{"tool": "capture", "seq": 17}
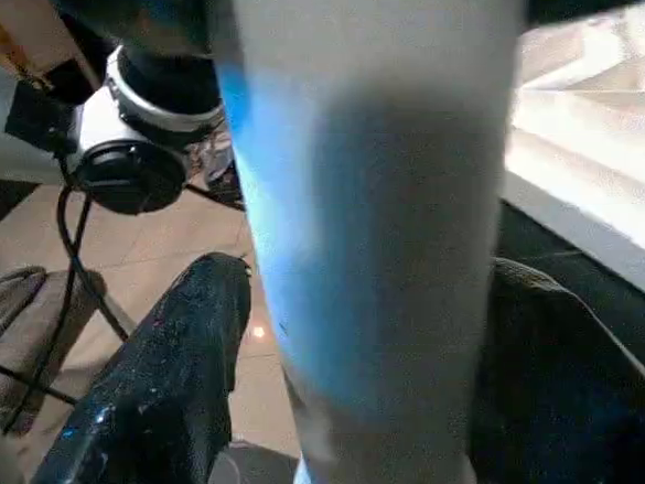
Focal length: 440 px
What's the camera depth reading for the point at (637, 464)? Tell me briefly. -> 5.4 cm from the camera.
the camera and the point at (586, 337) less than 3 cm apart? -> No
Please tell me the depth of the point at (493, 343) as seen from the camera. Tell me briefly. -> 7.5 cm from the camera.
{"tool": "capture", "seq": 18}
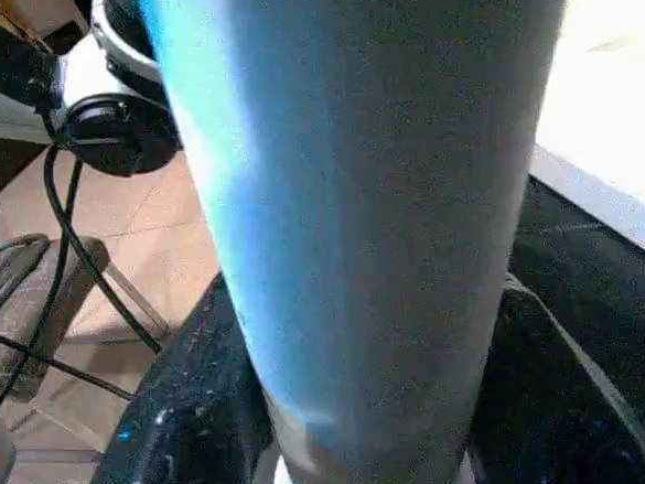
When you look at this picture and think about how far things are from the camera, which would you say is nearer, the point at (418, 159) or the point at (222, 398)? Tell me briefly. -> The point at (418, 159) is in front.
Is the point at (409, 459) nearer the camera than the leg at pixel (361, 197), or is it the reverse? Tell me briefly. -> The leg at pixel (361, 197), I think.
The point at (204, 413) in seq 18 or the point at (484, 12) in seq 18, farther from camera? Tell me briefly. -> the point at (204, 413) in seq 18
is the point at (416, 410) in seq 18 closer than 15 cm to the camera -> Yes
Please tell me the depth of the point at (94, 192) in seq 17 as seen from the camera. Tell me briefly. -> It's roughly 26.0 cm from the lens.
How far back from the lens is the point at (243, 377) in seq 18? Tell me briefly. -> Somewhere near 6.6 cm.
